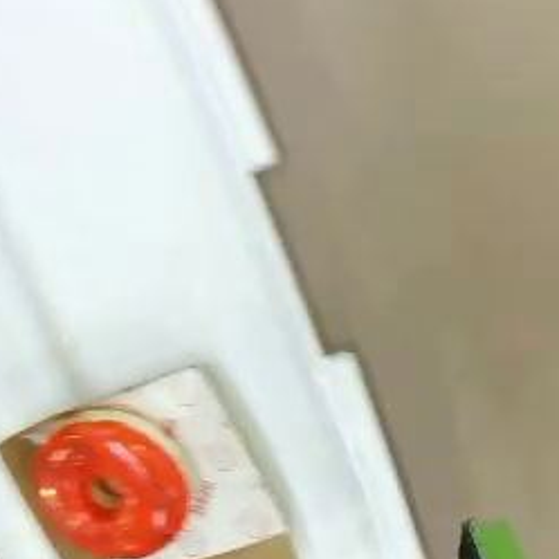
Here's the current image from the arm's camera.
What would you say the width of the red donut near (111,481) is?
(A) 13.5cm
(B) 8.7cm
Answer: (B) 8.7cm
